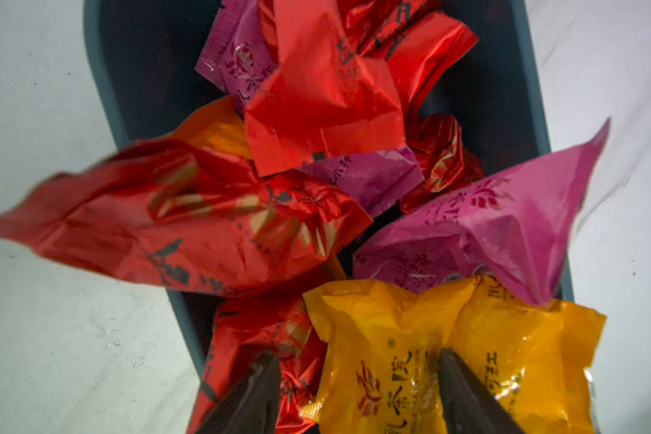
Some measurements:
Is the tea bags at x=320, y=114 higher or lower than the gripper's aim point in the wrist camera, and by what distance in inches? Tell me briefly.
3.0 inches up in the tool frame.
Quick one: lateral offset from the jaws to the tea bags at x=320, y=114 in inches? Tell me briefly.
0.3 inches left, more or less.
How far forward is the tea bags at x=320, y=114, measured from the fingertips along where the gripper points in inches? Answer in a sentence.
That'd be 0.8 inches.
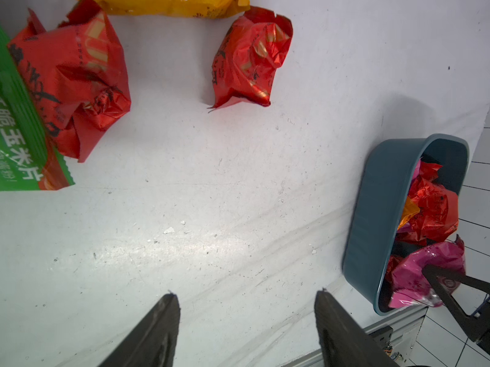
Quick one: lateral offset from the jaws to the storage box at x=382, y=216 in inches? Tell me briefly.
7.3 inches right, more or less.
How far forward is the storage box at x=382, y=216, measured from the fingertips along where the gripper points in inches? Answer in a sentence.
That'd be 6.0 inches.
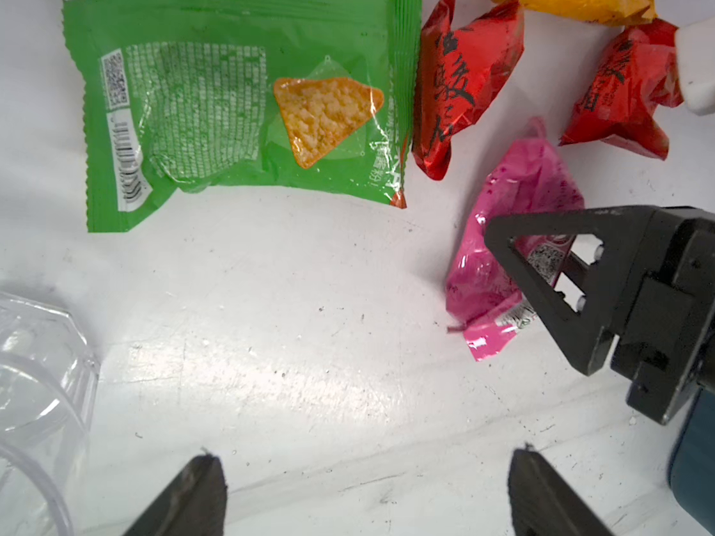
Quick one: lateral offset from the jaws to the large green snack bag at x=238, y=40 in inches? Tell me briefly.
1.4 inches left, more or less.
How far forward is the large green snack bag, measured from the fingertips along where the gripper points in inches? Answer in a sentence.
That'd be 3.4 inches.
